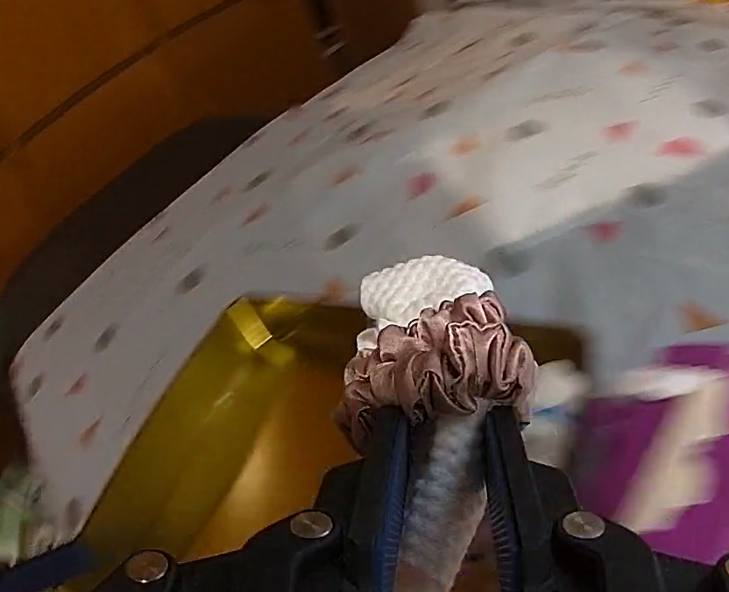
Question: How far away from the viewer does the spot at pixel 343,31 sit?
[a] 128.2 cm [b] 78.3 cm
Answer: a

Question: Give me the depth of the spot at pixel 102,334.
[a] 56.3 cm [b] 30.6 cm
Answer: a

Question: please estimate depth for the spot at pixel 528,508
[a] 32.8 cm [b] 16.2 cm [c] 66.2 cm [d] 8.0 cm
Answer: d

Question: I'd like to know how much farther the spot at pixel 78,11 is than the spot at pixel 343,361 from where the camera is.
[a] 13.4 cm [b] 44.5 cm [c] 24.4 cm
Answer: b

